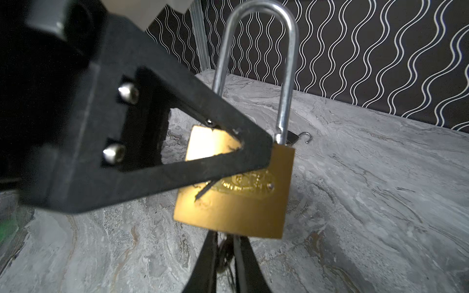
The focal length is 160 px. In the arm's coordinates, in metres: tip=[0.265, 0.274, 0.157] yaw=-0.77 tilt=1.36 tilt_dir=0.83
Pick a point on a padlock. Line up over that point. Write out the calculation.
Padlock: pixel (241, 206)
Spot straight below the gripper: (224, 235)
Offset right in the image ≈ 0.011 m
Offset up in the image ≈ 0.001 m
Image right, in the arm's axes = (cos(yaw), sin(yaw)) = (cos(-0.77), sin(-0.77)) = (0.718, -0.696)
Image up, in the arm's axes = (-sin(yaw), cos(yaw)) = (0.696, 0.718)
Move = offset right * image right + offset up * image up = 0.011 * (0.718, -0.696) + 0.001 * (0.696, 0.718) = (0.009, -0.007) m
Goal = tip + move = (0.265, 0.274) + (0.009, -0.007) = (0.274, 0.267) m
Distance to move = sqrt(0.009^2 + (-0.007)^2) = 0.011 m
Lined up before the move (within 0.02 m)? 0.011 < 0.02, so yes
